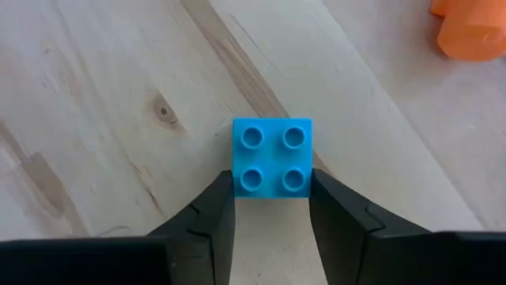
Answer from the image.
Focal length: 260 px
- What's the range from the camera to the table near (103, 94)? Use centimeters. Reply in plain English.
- Measured from the camera, the table near (103, 94) is 12.3 centimeters away.
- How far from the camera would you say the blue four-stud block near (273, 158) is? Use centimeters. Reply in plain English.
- Measured from the camera, the blue four-stud block near (273, 158) is 10.0 centimeters away.
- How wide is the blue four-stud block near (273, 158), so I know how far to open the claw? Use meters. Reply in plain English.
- The real width of the blue four-stud block near (273, 158) is roughly 0.031 meters.
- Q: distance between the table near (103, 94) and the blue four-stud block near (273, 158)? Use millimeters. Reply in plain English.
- Straight-line distance, the table near (103, 94) to the blue four-stud block near (273, 158): 88 millimeters.
